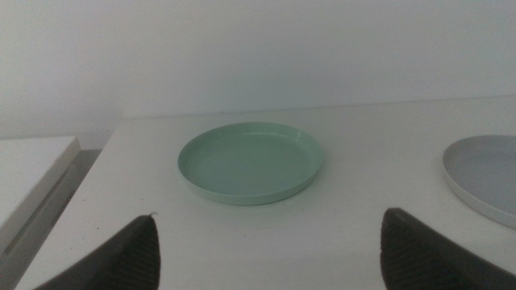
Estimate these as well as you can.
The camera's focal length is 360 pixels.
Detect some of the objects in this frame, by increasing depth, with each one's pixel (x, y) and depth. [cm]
- gray round tray: [480, 171]; 44.1 cm
- green round tray: [244, 163]; 48.0 cm

